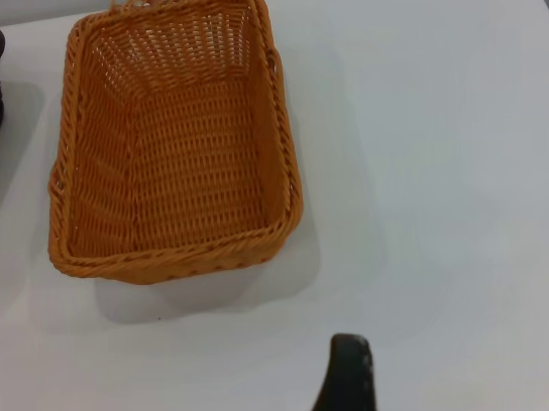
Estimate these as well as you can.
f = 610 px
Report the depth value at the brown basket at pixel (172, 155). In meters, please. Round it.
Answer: Approximately 0.60 m
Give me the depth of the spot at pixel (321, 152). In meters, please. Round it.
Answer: Approximately 0.59 m
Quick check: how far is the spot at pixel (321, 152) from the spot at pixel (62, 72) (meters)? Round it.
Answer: Approximately 0.31 m
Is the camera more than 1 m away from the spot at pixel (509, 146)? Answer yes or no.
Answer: No
